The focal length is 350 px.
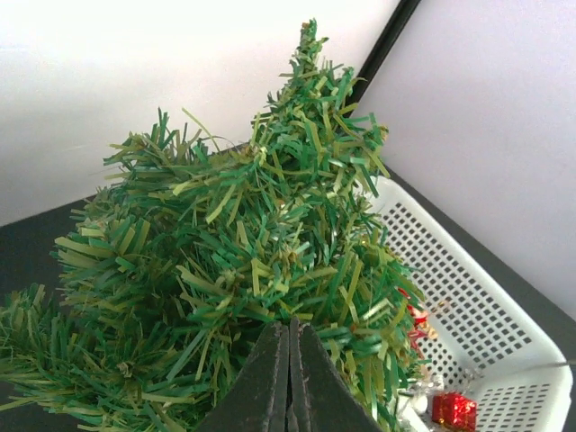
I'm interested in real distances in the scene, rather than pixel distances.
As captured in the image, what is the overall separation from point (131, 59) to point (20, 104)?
10.7cm

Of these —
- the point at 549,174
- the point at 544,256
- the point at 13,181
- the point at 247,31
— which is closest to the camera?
the point at 13,181

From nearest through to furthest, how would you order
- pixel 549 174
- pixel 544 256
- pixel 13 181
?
pixel 13 181 < pixel 549 174 < pixel 544 256

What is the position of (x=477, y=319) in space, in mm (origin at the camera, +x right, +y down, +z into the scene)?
(258, 138, 481)

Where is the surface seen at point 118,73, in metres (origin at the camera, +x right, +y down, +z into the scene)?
(-0.169, -0.144, 0.347)

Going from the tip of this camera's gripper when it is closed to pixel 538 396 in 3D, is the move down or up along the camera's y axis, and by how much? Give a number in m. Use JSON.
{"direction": "down", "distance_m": 0.165}

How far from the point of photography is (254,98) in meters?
0.559

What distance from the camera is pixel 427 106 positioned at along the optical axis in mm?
764

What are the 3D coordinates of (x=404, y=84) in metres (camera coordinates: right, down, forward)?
(0.254, -0.295, 0.773)

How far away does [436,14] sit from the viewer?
2.259ft

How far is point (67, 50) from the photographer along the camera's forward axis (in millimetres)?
297

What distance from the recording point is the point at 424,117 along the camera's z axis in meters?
0.775

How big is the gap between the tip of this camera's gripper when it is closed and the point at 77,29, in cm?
32.5

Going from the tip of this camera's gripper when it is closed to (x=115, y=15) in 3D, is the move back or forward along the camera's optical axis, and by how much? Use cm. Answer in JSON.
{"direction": "forward", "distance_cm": 21.1}

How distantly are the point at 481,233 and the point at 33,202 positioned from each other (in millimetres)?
826

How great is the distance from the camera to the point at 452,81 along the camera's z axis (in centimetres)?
71.7

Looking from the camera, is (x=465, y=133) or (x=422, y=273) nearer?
(x=422, y=273)

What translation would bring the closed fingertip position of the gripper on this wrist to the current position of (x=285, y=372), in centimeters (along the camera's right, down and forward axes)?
(-0.1, -0.4, -2.8)

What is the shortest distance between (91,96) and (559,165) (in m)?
0.779

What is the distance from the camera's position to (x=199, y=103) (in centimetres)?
47.0

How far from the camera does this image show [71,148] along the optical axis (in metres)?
0.366

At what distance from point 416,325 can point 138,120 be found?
0.449 m

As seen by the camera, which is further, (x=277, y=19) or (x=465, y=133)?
(x=465, y=133)

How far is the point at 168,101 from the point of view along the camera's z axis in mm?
425

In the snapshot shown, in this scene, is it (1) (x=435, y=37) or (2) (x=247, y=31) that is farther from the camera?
(1) (x=435, y=37)

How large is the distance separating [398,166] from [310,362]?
84.1 cm

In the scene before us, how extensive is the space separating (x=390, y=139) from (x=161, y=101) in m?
0.579
